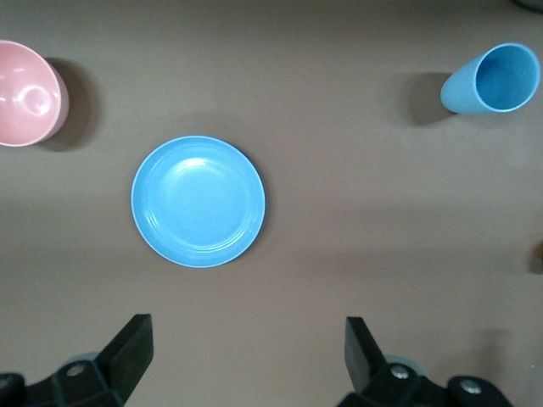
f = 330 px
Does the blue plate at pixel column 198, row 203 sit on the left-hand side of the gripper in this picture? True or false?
true
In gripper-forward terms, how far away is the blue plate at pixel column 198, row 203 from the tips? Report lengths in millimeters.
347
